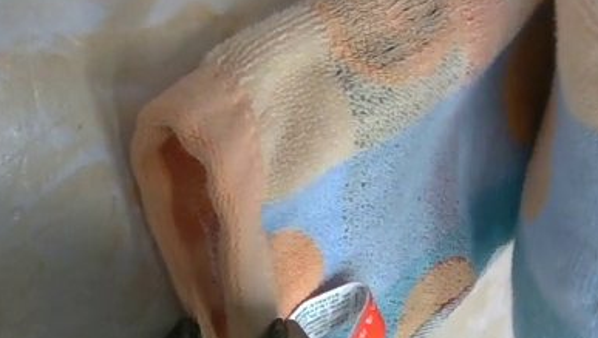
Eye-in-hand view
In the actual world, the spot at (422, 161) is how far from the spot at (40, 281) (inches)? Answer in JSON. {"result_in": 4}
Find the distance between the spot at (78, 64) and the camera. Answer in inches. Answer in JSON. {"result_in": 4}
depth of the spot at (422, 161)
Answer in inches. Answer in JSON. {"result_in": 7}
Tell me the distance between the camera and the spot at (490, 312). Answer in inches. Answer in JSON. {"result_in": 11}
